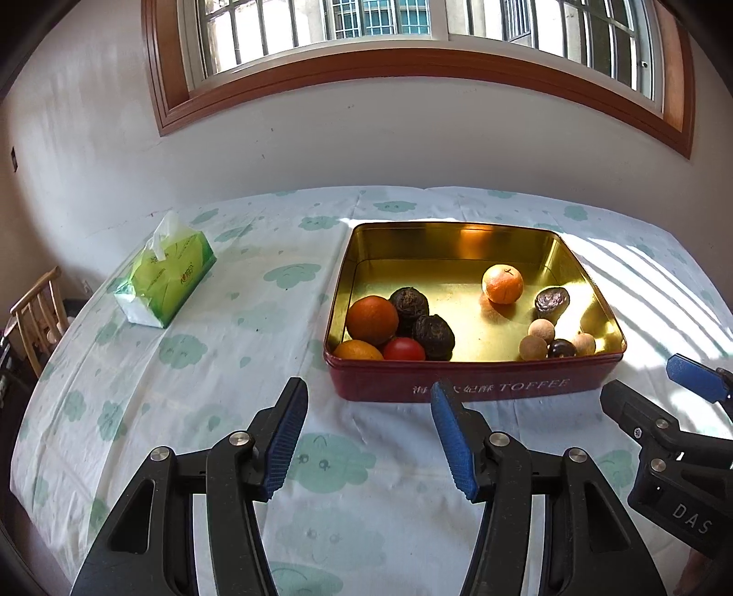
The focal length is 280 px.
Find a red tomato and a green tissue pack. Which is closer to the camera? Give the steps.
Red tomato: at (403, 349), depth ≈ 20.1 cm
Green tissue pack: at (167, 279), depth ≈ 27.2 cm
Depths: 20.1 < 27.2
Closer: red tomato
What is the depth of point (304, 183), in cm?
62.7
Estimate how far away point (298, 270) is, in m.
0.32
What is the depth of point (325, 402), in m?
0.20
